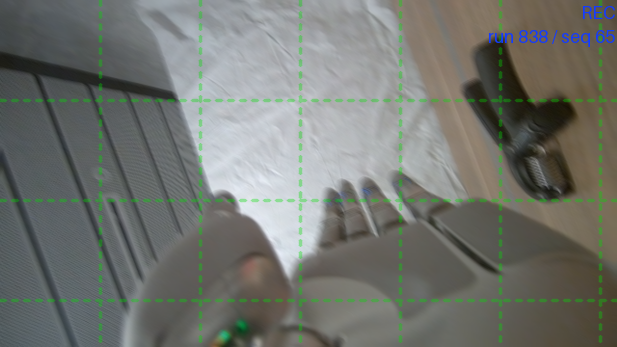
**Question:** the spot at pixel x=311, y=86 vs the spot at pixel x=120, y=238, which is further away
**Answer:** The spot at pixel x=120, y=238.

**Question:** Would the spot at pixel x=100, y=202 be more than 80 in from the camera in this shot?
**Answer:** No.

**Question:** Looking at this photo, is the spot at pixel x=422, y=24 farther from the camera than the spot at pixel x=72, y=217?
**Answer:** No.

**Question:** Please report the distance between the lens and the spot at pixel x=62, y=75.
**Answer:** 46.0 in.

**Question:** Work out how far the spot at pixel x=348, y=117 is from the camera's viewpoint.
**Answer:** 25.6 in.

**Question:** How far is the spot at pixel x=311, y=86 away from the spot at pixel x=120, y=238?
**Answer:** 50.1 in.

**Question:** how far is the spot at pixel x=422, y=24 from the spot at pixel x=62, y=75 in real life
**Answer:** 69.2 in.

